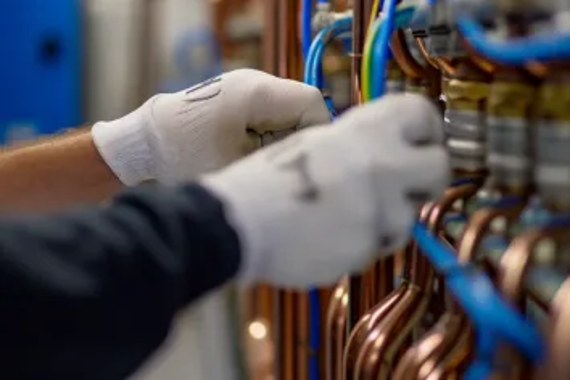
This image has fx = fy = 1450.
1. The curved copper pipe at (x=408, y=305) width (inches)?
approximately 0.8 in
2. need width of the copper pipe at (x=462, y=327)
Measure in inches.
approximately 0.7 in
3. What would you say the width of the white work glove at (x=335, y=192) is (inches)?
approximately 3.7 in
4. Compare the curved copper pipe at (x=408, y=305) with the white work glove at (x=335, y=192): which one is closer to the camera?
the white work glove
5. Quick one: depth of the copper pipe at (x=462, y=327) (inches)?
approximately 39.0 in
